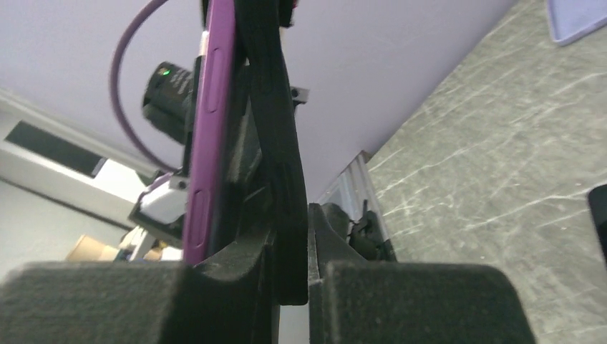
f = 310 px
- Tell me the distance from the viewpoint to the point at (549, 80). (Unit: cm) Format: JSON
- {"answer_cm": 40.7}
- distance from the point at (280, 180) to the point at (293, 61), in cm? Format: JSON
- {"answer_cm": 57.2}
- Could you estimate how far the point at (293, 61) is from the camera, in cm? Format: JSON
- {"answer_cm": 62.7}
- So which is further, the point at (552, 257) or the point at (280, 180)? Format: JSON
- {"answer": "point at (552, 257)"}
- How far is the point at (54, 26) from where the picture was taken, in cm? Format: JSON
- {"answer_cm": 57.3}
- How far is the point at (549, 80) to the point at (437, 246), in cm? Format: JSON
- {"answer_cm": 26.7}
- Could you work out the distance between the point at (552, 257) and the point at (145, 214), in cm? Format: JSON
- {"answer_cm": 53.5}
